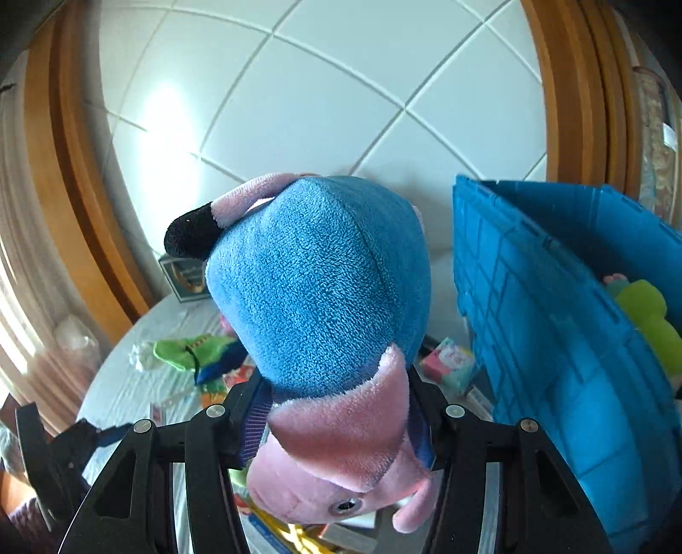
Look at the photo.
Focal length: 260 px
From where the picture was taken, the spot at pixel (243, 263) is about 9 cm away.
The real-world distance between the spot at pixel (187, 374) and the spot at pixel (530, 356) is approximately 65 cm.
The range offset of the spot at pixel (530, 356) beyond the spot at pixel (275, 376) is 12 cm.
